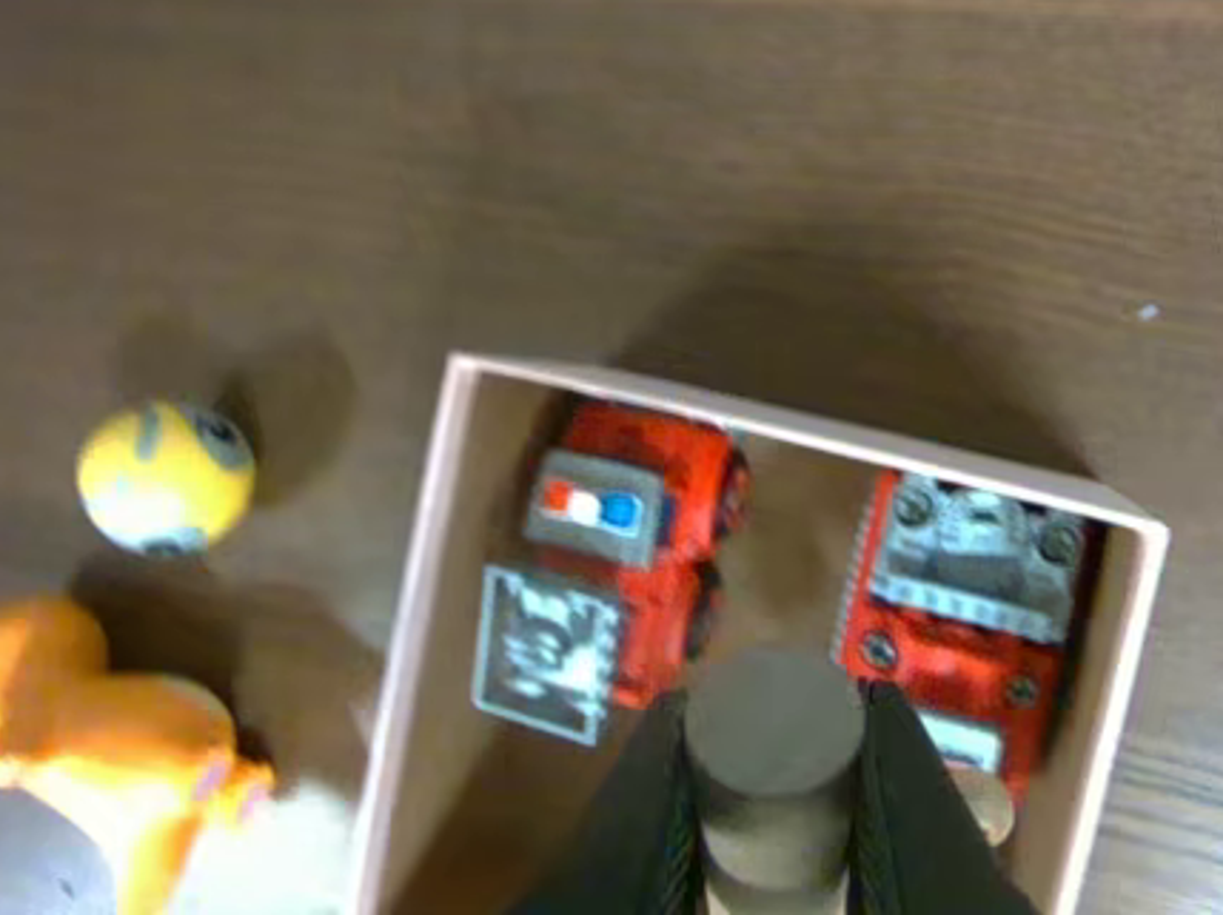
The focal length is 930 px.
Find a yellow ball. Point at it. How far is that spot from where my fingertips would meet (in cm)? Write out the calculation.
Where the fingertips would meet: pixel (745, 738), depth ≈ 9.5 cm
Yellow ball: pixel (163, 460), depth ≈ 34.4 cm
Ahead = object depth - fingertip depth = 34.4 - 9.5 = 24.9 cm
Right of the fingertips ≈ -21.8 cm
Down from the fingertips ≈ -1.2 cm
Distance = sqrt(ahead^2 + right^2 + down^2) = sqrt(24.9^2 + (-21.8)^2 + (-1.2)^2) = 33.1 cm
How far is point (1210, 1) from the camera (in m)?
0.301
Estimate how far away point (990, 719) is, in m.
0.252
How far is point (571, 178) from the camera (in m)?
0.351
